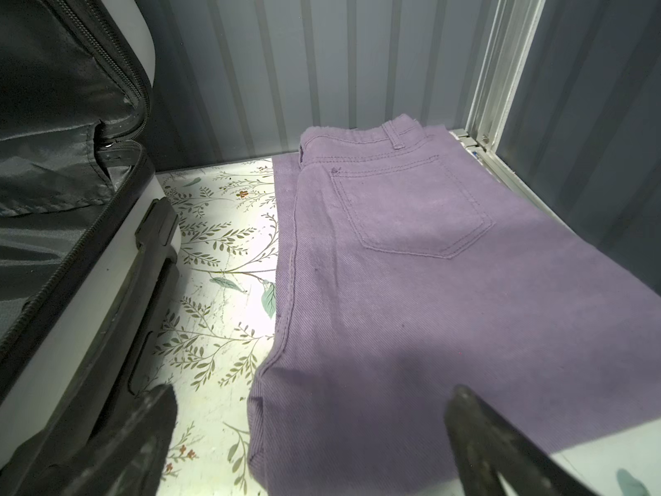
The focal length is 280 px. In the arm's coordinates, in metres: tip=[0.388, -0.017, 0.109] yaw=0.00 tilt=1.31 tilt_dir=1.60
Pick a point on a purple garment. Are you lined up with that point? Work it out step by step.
Purple garment: pixel (437, 288)
Where the gripper would land if it went straight down: (323, 458)
Error right in the picture ≈ 0.091 m
Error up in the picture ≈ 0.098 m
Picture right, in the arm's axes = (cos(yaw), sin(yaw)) = (cos(0.00), sin(0.00)) = (1.000, 0.000)
Picture up, in the arm's axes = (-sin(yaw), cos(yaw)) = (0.000, 1.000)
Move = error right × picture right + error up × picture up = 0.091 × (1.000, 0.000) + 0.098 × (0.000, 1.000) = (0.091, 0.098) m
Goal = tip + move = (0.388, -0.017) + (0.091, 0.098) = (0.479, 0.081) m
Length of the move = √(0.091² + 0.098²) = 0.134 m
Lined up (within 0.02 m)? 0.134 ≥ 0.02, so no
